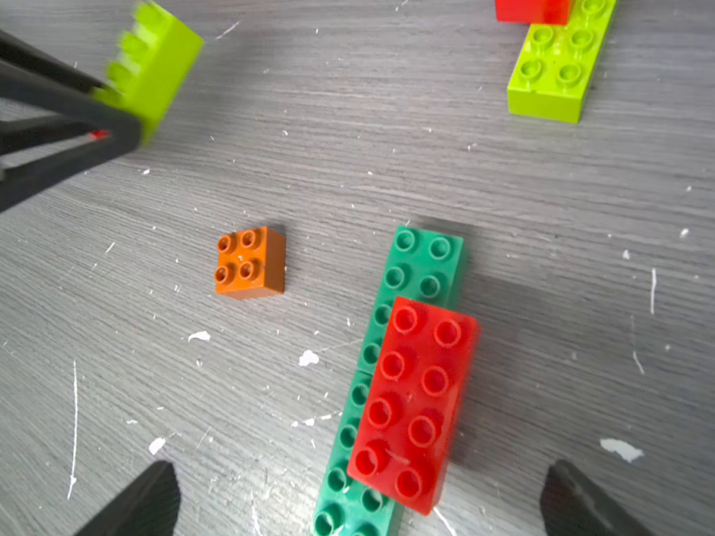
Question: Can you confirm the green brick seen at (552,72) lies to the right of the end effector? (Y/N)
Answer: Y

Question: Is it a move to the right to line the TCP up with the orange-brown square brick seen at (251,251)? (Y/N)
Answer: N

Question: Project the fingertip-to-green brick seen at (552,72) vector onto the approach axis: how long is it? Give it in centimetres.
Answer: approximately 12.6 centimetres

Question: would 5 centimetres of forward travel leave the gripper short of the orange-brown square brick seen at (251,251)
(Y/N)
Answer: Y

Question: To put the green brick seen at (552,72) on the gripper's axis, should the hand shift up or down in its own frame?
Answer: up

